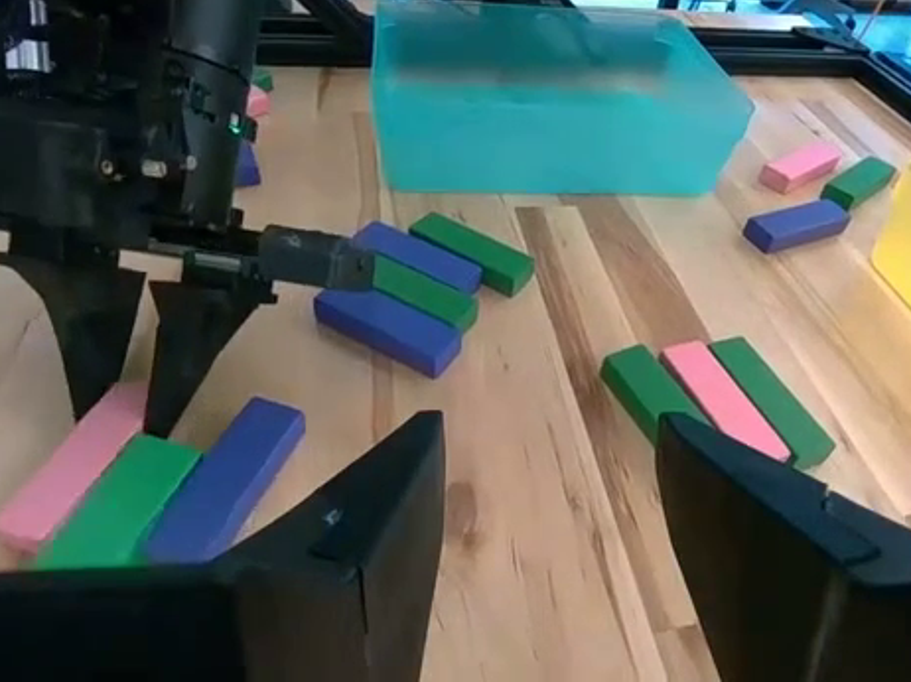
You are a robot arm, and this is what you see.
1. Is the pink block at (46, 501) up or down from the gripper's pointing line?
down
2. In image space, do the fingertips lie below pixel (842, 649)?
No
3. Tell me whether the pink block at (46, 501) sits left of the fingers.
Yes
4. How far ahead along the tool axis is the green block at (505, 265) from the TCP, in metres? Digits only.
0.257
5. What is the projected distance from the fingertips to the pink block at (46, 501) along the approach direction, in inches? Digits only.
4.0
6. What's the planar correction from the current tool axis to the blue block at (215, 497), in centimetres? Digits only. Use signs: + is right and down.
(-12.2, 9.0)
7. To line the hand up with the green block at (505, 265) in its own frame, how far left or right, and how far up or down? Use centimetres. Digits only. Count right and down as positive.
(-1.2, 3.9)
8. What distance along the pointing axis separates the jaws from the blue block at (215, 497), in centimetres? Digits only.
10.9
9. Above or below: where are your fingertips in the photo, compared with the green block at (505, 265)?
Below
